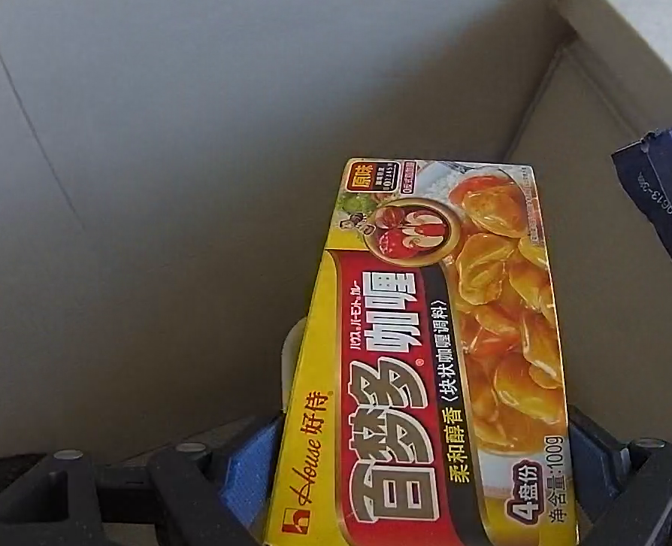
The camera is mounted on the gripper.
Is the camera more than 0.47 m away from the spot at pixel (256, 137)? Write 1 for yes and 0 for no.
0
Can you see whether the spot at pixel (247, 289) or the spot at pixel (318, 108) is farther from the camera?
The spot at pixel (247, 289)
What's the length of the vector from the spot at pixel (8, 441) to the spot at pixel (256, 137)?
Around 0.421 m
Identify whichever of the spot at pixel (8, 441) and the spot at pixel (558, 25) lies farther from the camera.
The spot at pixel (8, 441)
Which one's further back, the spot at pixel (173, 492) or the spot at pixel (341, 306)?
The spot at pixel (341, 306)
